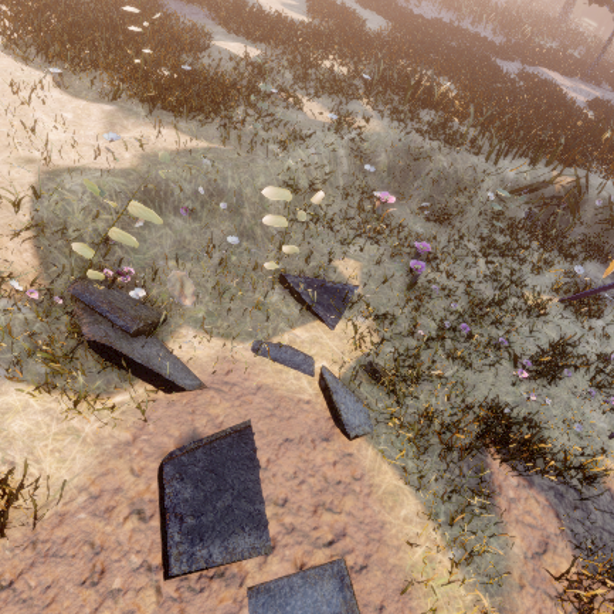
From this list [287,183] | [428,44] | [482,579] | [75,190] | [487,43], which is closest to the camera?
[482,579]

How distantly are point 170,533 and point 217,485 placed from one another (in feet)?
2.34

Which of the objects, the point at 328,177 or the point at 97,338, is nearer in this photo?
the point at 97,338

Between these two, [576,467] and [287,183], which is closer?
[576,467]

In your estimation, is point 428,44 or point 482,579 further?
point 428,44

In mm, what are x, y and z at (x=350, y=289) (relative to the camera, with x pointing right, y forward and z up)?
(876, 8614, 295)

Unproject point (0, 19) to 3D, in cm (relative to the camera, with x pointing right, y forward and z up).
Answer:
(-651, 1117, 616)

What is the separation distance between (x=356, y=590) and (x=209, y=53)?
1282 cm

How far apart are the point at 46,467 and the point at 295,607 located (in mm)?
3116

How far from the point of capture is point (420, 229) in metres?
10.4

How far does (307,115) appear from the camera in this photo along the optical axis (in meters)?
11.6

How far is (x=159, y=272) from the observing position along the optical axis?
26.0 feet

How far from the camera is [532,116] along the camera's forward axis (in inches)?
611

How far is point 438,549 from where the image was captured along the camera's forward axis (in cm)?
529

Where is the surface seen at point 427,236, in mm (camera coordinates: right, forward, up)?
(2949, 10791, 1678)

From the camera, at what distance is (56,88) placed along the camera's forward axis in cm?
959

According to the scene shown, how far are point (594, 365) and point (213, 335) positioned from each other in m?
7.45

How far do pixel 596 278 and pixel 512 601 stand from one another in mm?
9173

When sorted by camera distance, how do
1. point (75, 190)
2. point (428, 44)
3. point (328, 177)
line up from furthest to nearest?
point (428, 44) > point (328, 177) > point (75, 190)

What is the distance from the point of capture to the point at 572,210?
500 inches

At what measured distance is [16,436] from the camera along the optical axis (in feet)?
18.0

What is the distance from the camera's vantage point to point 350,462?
5.96 meters

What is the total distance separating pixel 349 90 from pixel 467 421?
1089 centimetres
